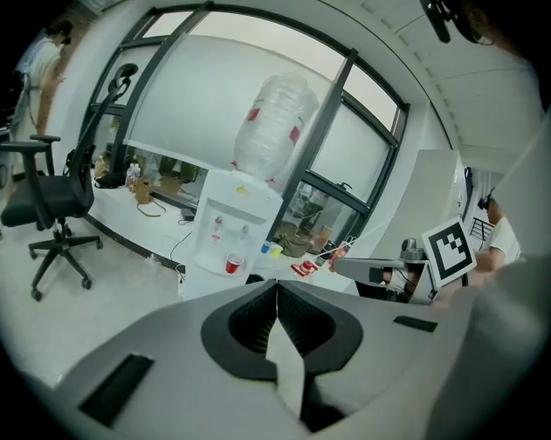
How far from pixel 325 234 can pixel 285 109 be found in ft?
4.217

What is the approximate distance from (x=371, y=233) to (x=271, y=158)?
127.7 cm

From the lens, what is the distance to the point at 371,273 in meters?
0.145

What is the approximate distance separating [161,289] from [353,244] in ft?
5.514

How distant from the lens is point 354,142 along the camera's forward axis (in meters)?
1.059

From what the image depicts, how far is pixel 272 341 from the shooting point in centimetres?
57.7

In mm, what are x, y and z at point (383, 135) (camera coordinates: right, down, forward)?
(1153, -897, 1021)

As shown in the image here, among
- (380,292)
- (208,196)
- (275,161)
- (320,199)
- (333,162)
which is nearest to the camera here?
(380,292)

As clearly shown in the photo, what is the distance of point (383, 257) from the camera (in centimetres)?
98.0

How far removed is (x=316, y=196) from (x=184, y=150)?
1.254 metres

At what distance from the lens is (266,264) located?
954 millimetres

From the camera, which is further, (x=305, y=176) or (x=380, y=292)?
(x=305, y=176)

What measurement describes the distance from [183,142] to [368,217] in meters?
1.945

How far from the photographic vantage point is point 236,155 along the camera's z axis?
515 mm

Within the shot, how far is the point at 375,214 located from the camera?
3.986 ft

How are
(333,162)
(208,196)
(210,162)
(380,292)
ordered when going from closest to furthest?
1. (380,292)
2. (208,196)
3. (210,162)
4. (333,162)

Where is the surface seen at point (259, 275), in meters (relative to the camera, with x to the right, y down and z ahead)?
(-0.123, 0.435, 0.982)

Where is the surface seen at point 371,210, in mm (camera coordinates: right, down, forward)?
(1051, -100, 1257)

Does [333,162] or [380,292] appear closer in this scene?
[380,292]

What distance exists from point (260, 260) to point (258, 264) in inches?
1.71

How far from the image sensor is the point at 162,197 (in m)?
0.944

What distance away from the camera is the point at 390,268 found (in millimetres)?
135

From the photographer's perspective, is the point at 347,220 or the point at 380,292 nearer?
the point at 380,292
